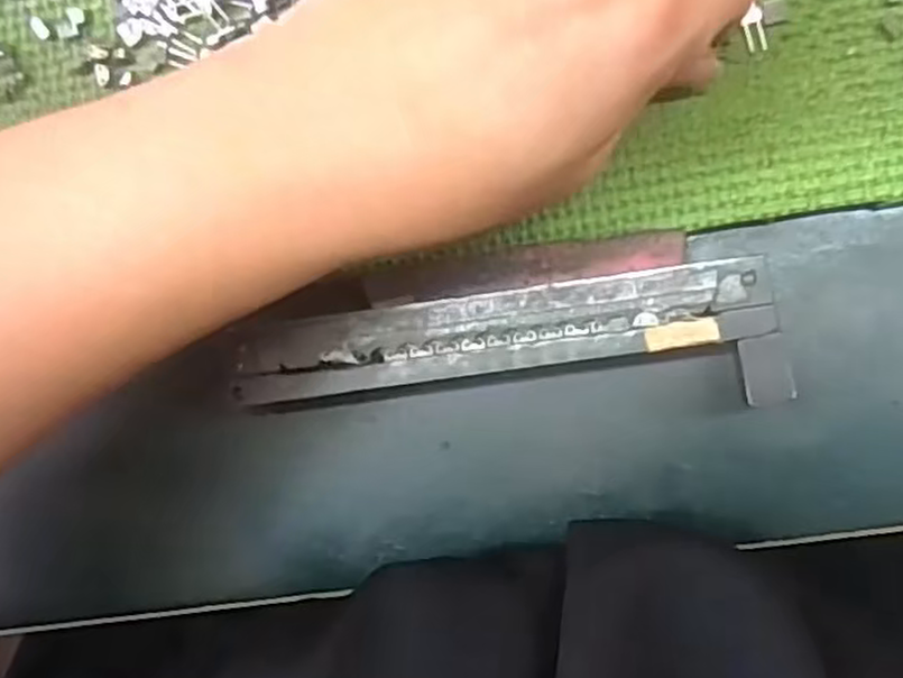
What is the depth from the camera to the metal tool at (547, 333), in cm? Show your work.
Edge pixels: (236, 351), (784, 351)
Physical size parallel to the image plane ~ 15.3 cm
Apparent size = 784 - 236 = 548 px
Focal length ~ 800 px
Distance from the camera = focal length * physical size / apparent size = 800 * 15.3 / 548 = 22.3 cm
